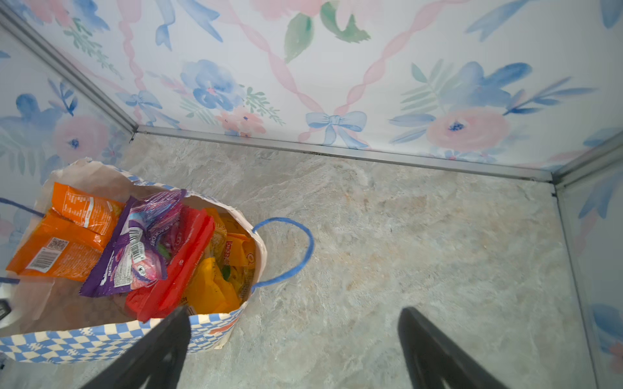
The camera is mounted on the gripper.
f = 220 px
> In image terms, is the needed movement of the orange pack near (61,250) to the left or to the right to align it with the gripper?
right
> Would reaching the purple pack near (135,261) require the gripper fingertips to move farther than 10cm in a straight line?
Yep
> Would 10cm of travel straight ahead put the fingertips short of the orange pack near (61,250)?
Yep
